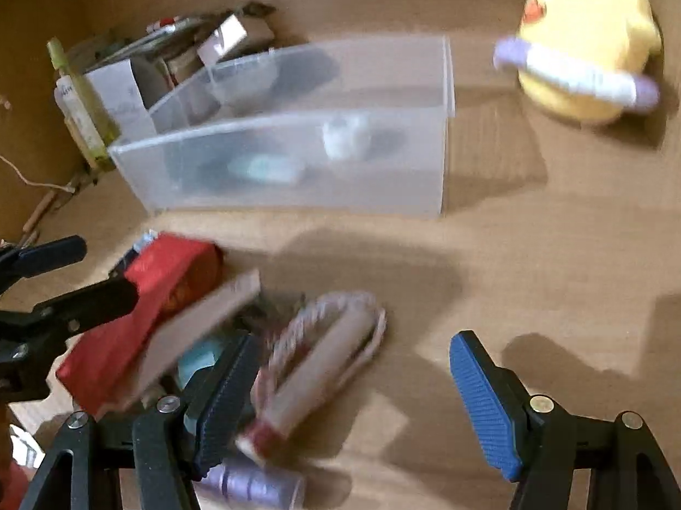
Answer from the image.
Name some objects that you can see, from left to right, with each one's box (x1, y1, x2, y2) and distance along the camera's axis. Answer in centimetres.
- yellow bottle: [47, 38, 119, 171]; 32.4 cm
- clear plastic bin: [110, 35, 454, 215]; 16.4 cm
- small white box: [197, 14, 274, 68]; 31.0 cm

